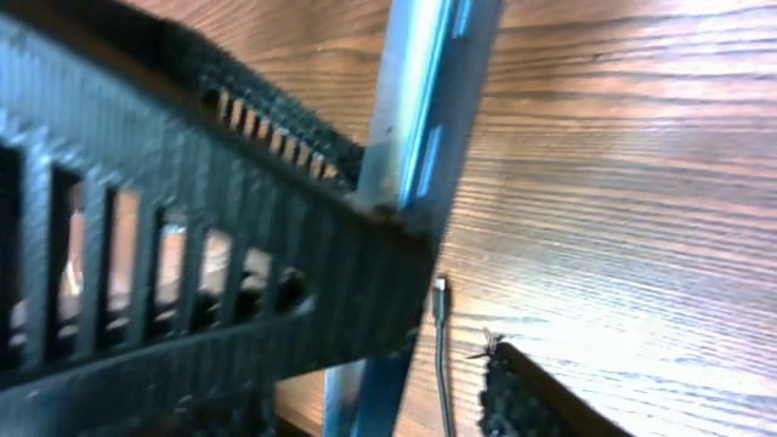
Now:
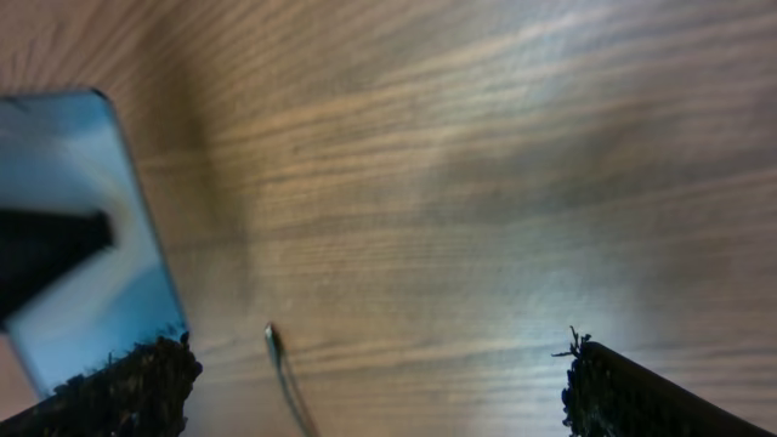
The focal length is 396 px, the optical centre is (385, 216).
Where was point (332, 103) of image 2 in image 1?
out of view
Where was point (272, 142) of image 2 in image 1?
[553, 43]
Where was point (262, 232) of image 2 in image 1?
[481, 162]
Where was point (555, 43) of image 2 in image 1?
out of view
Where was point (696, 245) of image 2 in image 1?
out of view
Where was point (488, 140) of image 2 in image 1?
out of view
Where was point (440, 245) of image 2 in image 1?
out of view
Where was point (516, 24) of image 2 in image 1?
out of view
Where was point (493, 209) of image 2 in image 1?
out of view
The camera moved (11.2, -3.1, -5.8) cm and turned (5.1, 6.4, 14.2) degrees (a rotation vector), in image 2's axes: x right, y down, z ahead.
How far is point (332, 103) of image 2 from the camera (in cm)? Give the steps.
Same point in image 1: out of view, so can't triangulate
Depth by eye ≈ 23.3 cm
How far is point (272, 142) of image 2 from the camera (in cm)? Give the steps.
Same point in image 1: (553, 43)
Lens distortion: small
Corrected for the turn = (553, 43) rotated by (-5.1, -6.4, -14.2) degrees = (459, 60)
Disparity in x = 459 − 272 = 187 px
Pixels from centre = 459 − 385 = 74 px
Depth = (focal length × move right − pixels from centre × move ahead) ÷ disparity = (396 × 11.2 − 74 × (-5.8)) ÷ 187 = (4435.2 − (-429.2)) ÷ 187 = 4864.4 ÷ 187 = 26.0 cm
